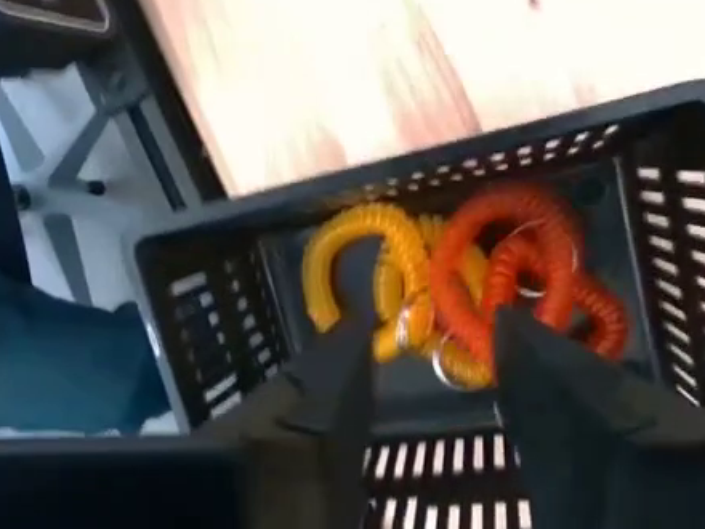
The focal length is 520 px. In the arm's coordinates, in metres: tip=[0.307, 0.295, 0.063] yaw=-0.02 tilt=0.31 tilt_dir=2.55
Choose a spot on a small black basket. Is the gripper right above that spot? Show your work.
Small black basket: at (689, 274)
Where the gripper would land: (473, 259)
Gap right in the image ≈ 0.059 m
Gap up in the image ≈ 0.003 m
Image right, in the arm's axes = (cos(yaw), sin(yaw)) = (cos(-0.02), sin(-0.02)) = (1.000, -0.020)
Image up, in the arm's axes = (-sin(yaw), cos(yaw)) = (0.020, 1.000)
Move = gap right × image right + gap up × image up = 0.059 × (1.000, -0.020) + 0.003 × (0.020, 1.000) = (0.059, 0.002) m
Target = tip + move = (0.307, 0.295) + (0.059, 0.002) = (0.366, 0.297) m
Length of the move = √(0.059² + 0.002²) = 0.059 m
Lined up (within 0.02 m)? 0.059 ≥ 0.02, so no
